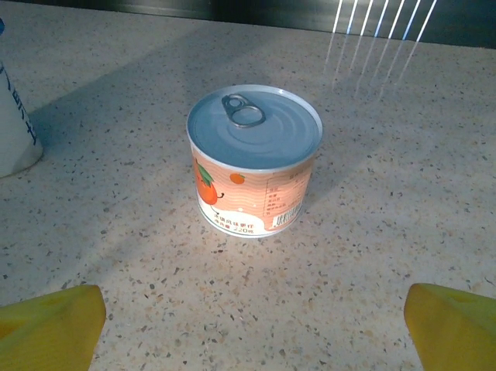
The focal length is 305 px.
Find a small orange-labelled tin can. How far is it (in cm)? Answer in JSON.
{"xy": [255, 160], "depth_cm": 14.8}
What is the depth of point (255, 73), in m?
0.322
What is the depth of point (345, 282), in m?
0.173
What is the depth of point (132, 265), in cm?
17.5
